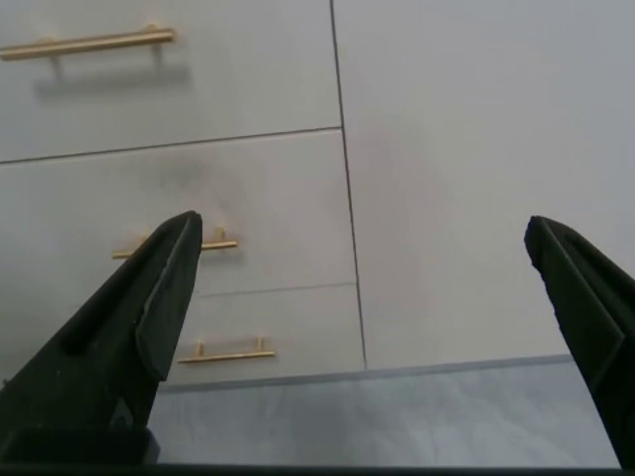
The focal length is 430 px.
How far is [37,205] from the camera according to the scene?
49.4 cm

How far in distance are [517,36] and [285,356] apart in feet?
1.800

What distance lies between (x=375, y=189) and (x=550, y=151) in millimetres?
190

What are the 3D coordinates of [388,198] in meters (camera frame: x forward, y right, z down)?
(0.493, 0.080, -0.044)

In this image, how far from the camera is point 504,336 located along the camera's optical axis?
695mm

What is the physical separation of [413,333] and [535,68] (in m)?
0.423

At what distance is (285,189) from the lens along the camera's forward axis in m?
0.481

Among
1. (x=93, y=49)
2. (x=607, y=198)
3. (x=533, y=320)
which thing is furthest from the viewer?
(x=533, y=320)

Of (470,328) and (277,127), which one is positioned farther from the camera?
(470,328)

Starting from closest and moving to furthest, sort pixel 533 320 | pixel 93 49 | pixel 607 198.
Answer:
pixel 93 49 → pixel 607 198 → pixel 533 320

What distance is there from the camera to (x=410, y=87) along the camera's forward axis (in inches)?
15.88

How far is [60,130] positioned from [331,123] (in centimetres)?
26.5

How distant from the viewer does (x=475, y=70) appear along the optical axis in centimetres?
39.1

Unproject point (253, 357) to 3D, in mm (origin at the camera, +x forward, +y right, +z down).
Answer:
(674, -99, 185)

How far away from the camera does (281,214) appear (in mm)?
505

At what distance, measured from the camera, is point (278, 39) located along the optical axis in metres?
0.375

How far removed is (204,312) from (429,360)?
0.379 meters

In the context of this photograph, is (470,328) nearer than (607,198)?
No

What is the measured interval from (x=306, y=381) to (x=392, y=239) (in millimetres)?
412

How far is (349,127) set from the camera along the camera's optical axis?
431 mm

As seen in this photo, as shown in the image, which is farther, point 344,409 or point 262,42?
point 344,409

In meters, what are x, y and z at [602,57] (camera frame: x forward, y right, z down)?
(0.378, 0.256, -0.162)

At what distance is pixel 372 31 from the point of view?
37.0 centimetres
